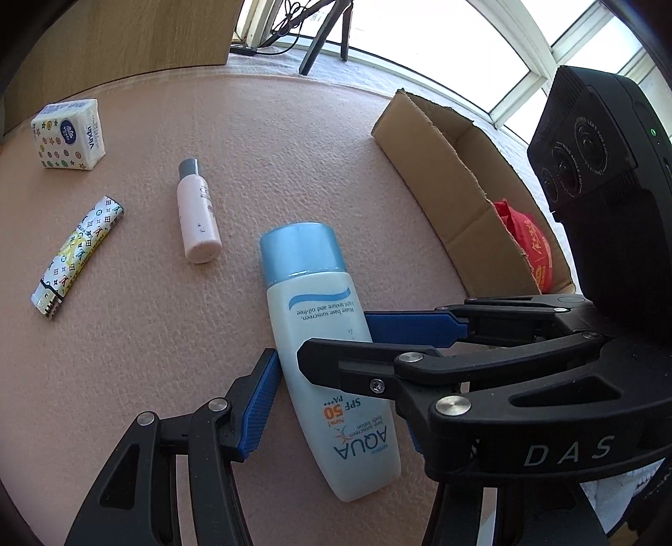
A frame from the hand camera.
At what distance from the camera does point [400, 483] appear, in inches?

4.6

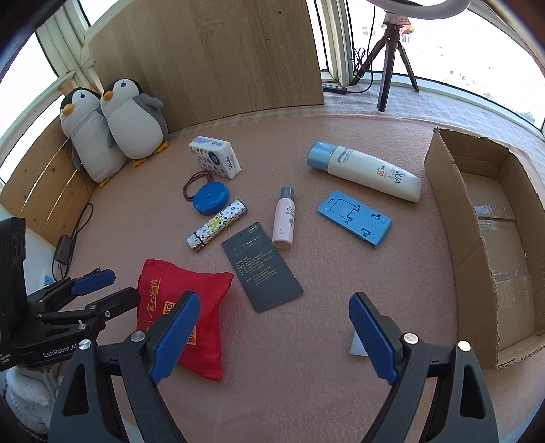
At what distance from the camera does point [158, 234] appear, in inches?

10.7

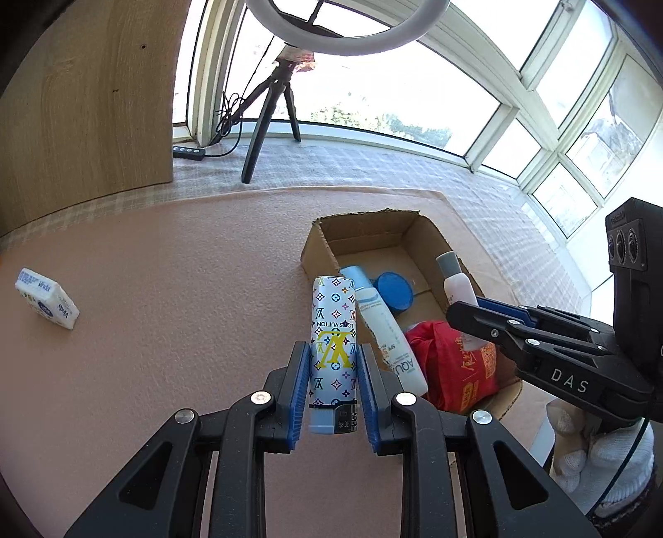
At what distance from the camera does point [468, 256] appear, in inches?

16.6

